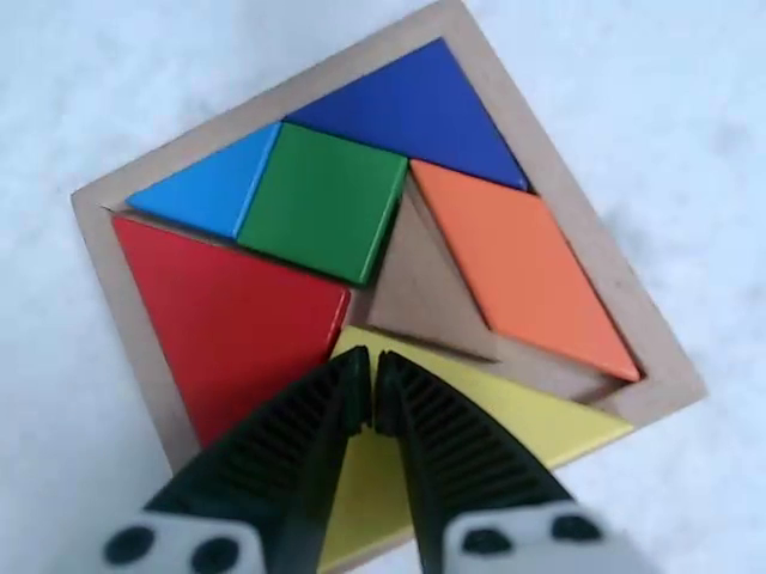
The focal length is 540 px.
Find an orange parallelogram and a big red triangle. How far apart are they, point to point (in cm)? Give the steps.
Orange parallelogram: pixel (515, 269), depth ≈ 13.5 cm
Big red triangle: pixel (229, 324), depth ≈ 14.2 cm
Gap in the image plane ≈ 7.5 cm
Depth gap = 14.2 − 13.5 = 0.7 cm
Total distance = √(gap in the image plane² + depth gap²) = √(7.5² + 0.7²) = 7.5 cm
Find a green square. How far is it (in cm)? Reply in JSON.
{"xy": [324, 203], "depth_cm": 14.3}
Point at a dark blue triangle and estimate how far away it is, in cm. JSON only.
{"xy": [413, 108], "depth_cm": 14.6}
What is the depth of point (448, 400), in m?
0.11
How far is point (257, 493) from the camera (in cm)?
8.6
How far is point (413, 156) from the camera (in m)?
0.14
